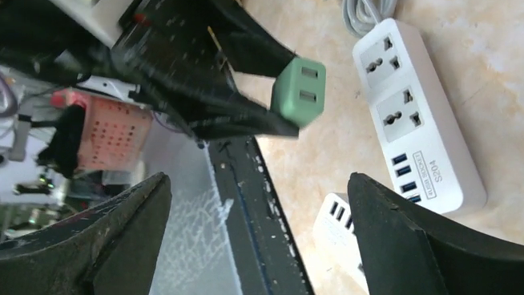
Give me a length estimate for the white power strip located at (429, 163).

15 cm.

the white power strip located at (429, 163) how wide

6 cm.

